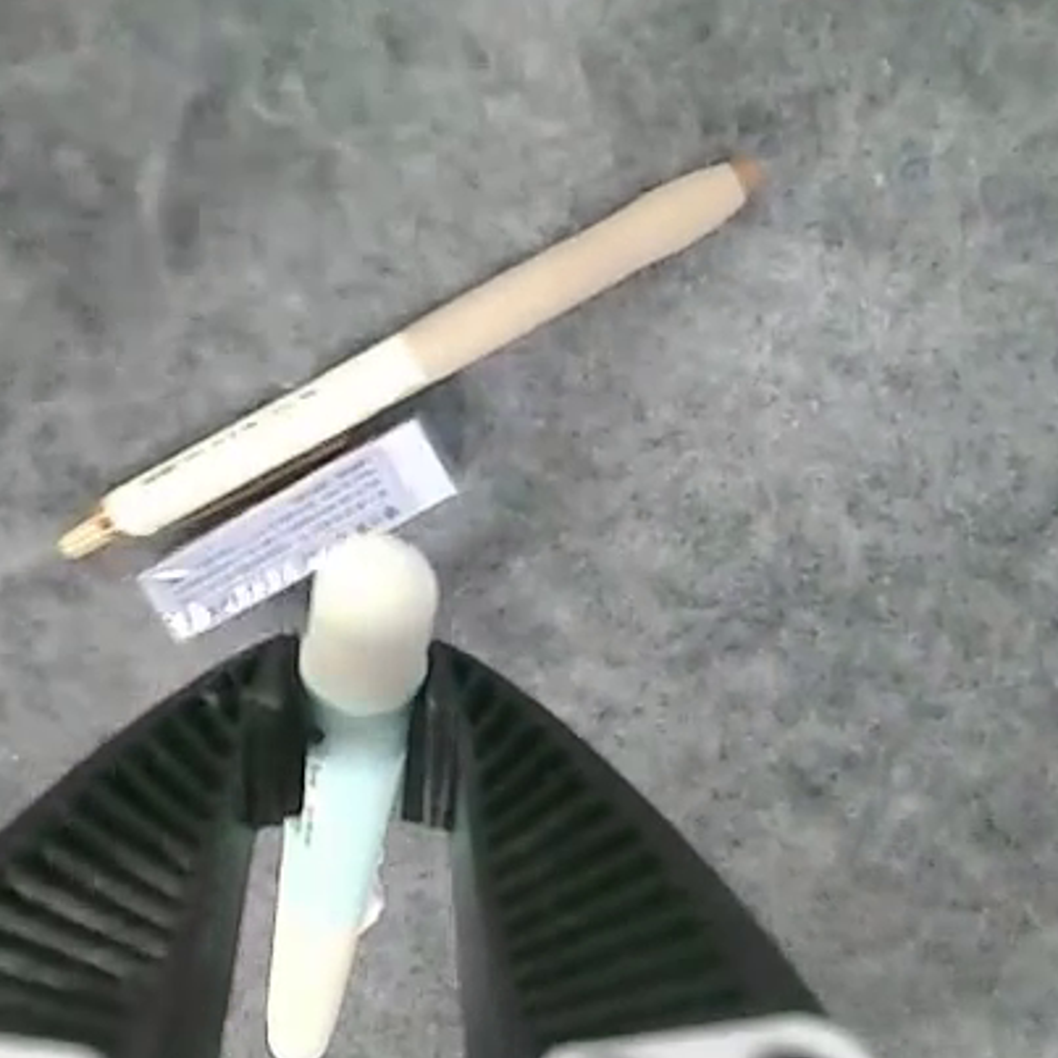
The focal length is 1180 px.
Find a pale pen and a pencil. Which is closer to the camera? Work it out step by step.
Pale pen: at (360, 618), depth ≈ 12.1 cm
Pencil: at (410, 358), depth ≈ 21.4 cm
Comparison: 12.1 < 21.4
Closer: pale pen
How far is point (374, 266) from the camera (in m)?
0.22
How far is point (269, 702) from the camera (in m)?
0.12
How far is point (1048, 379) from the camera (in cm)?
21.5
